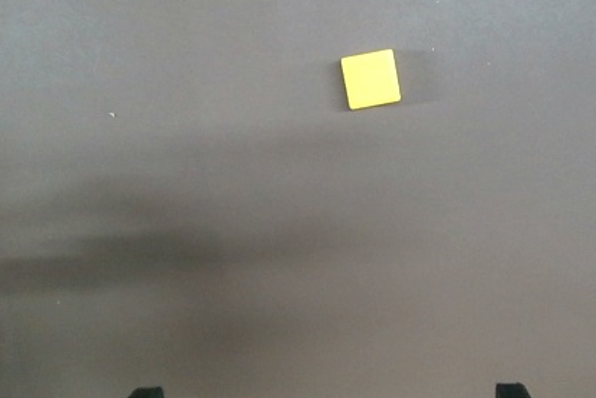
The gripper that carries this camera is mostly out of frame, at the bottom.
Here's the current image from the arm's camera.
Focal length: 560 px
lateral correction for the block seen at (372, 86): Right.
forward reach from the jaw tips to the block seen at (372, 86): 387mm.
